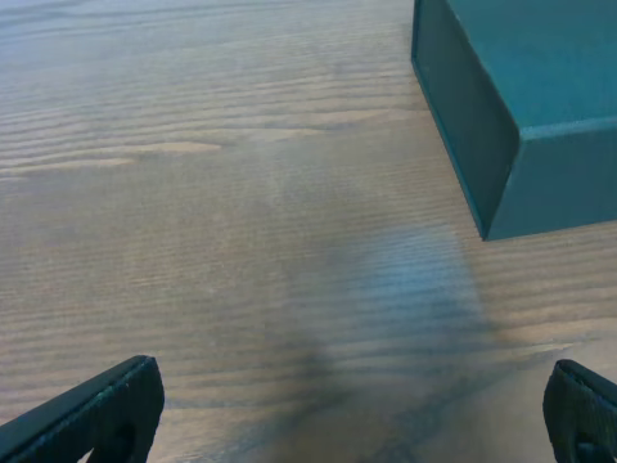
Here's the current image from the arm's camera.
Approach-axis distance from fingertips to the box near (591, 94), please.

12.2 cm

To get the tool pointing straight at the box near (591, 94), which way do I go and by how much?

right by 10.8 cm; up by 4.6 cm

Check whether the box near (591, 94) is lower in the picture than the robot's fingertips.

no

